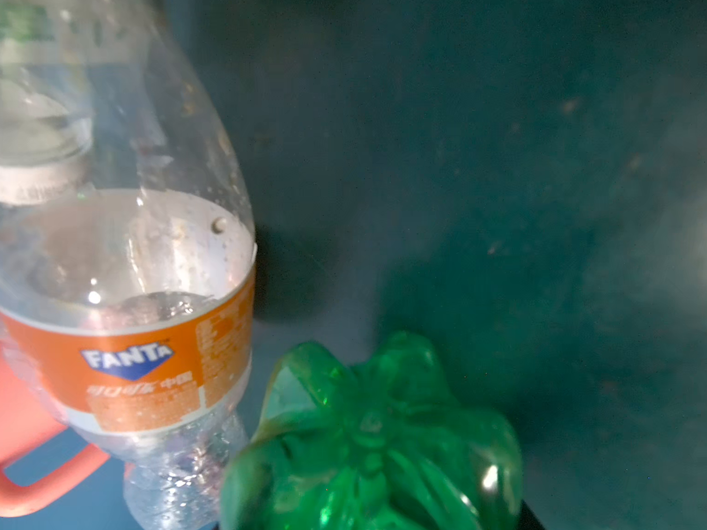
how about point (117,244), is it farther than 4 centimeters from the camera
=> Yes.
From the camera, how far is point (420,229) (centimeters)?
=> 7.4 centimeters.
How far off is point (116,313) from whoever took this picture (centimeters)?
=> 6.6 centimeters.
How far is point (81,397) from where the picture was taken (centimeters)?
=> 7.9 centimeters.
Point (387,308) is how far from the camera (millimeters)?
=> 89 millimeters.
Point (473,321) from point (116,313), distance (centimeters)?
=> 8.0 centimeters.
